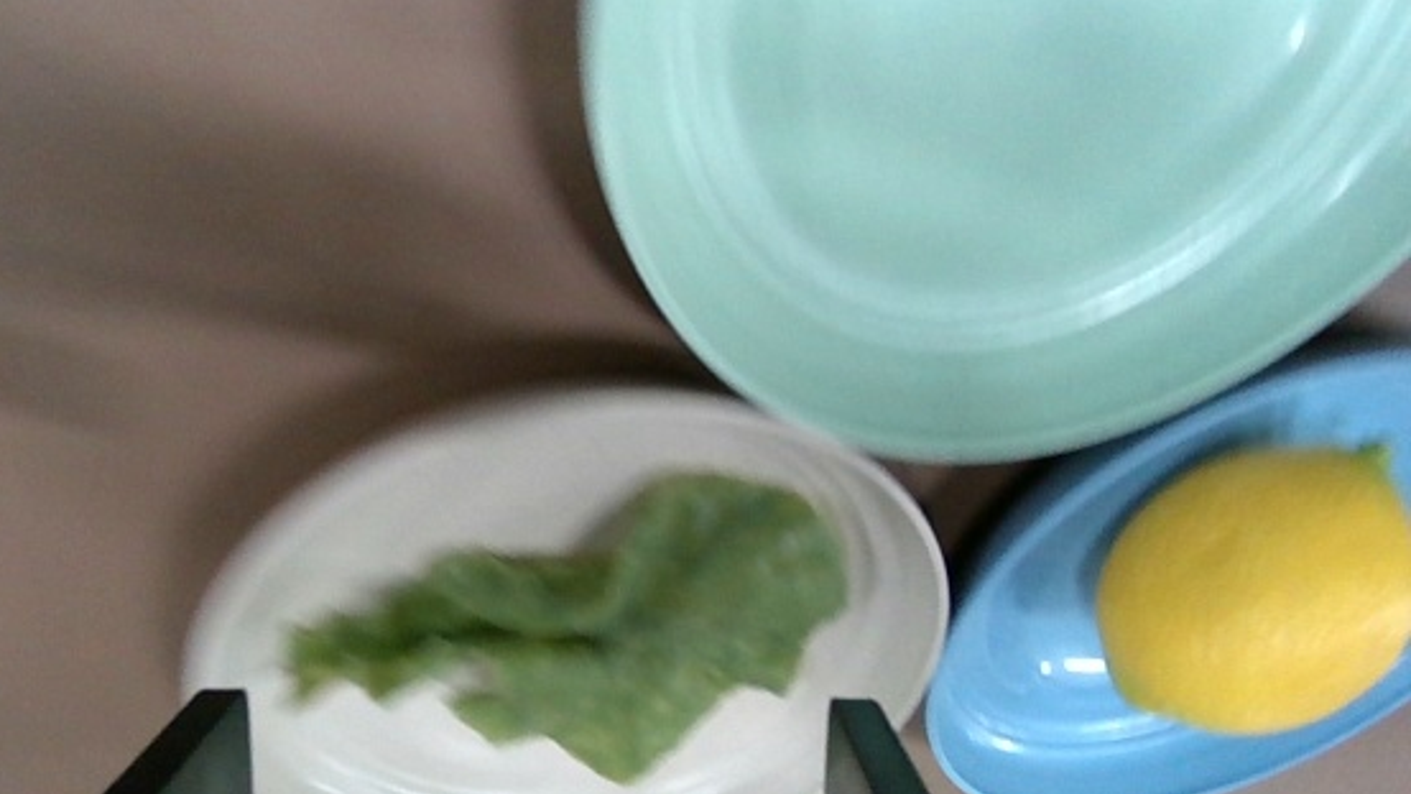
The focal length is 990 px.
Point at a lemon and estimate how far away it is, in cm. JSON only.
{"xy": [1254, 585], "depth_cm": 24.8}
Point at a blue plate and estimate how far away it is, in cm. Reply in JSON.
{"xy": [1034, 731], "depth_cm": 33.5}
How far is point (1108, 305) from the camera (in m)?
0.23
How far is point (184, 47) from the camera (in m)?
0.18
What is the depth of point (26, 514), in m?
0.23
